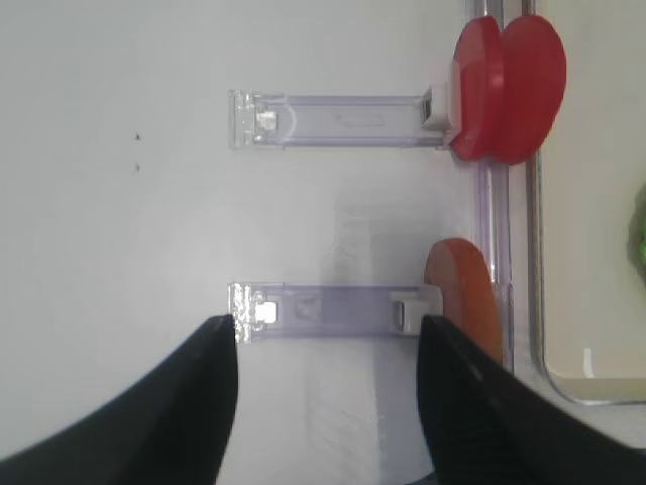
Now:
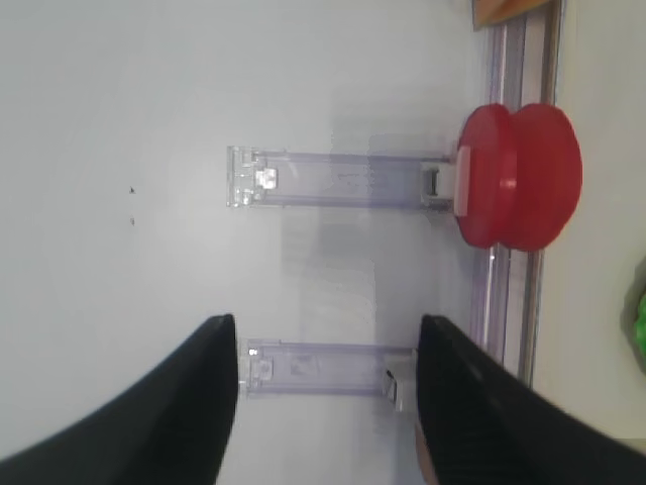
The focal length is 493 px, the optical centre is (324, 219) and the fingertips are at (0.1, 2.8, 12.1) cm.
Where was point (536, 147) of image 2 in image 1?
[522, 52]
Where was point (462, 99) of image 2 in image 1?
[449, 35]
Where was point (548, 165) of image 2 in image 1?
[534, 63]
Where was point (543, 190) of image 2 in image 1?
[531, 88]
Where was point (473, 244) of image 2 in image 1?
[468, 159]
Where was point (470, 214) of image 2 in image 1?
[464, 130]
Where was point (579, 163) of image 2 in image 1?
[564, 57]
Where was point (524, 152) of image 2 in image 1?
[510, 57]
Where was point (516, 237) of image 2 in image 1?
[509, 144]
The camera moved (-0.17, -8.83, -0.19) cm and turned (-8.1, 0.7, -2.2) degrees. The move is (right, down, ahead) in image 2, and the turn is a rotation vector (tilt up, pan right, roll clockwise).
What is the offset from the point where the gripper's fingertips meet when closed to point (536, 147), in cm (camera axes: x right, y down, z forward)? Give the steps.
In image 1: (522, 52)
Lens distortion: small
Corrected for the turn = (522, 52) rotated by (8.1, -0.7, 2.2) degrees = (535, -21)
Shift in y = -21 - 147 = -168 px
Pixels from centre = -21 - 219 = -240 px
Depth = (focal length * move down - pixels from centre * move ahead) / shift = (493 * (-8.83) - (-240) * (-0.19)) / (-168) = (-4353.19 - 45.6) / (-168) = -4398.79 / (-168) = 26.2 cm
Right of the camera = (x - centre x) * depth / focal length = (536 - 324) * 26.2 / 493 = 11.3 cm
Down from the camera = (y - centre y) * depth / focal length = (147 - 219) * 26.2 / 493 = -3.8 cm
Offset = (right, down, depth) - fingertips = (11.3, -3.8, 26.2) - (0.1, 2.8, 12.1) = (11.2, -6.6, 14.1) cm
Would closing now pinch that exact spot? no
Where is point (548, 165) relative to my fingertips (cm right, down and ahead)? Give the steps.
In image 1: (534, 63)
Lens distortion: small
Corrected for the turn = (534, 63) rotated by (8.1, -0.7, 2.2) degrees = (546, -8)
Shift in y = -8 - 165 = -173 px
Pixels from centre = -8 - 219 = -227 px
Depth = (focal length * move down - pixels from centre * move ahead) / shift = (493 * (-8.83) - (-227) * (-0.19)) / (-173) = (-4353.19 - 43.13) / (-173) = -4396.32 / (-173) = 25.4 cm
Right of the camera = (x - centre x) * depth / focal length = (548 - 324) * 25.4 / 493 = 11.5 cm
Down from the camera = (y - centre y) * depth / focal length = (165 - 219) * 25.4 / 493 = -2.8 cm
Offset = (right, down, depth) - fingertips = (11.5, -2.8, 25.4) - (0.1, 2.8, 12.1) = (11.4, -5.6, 13.3) cm
Would closing now pinch that exact spot? no
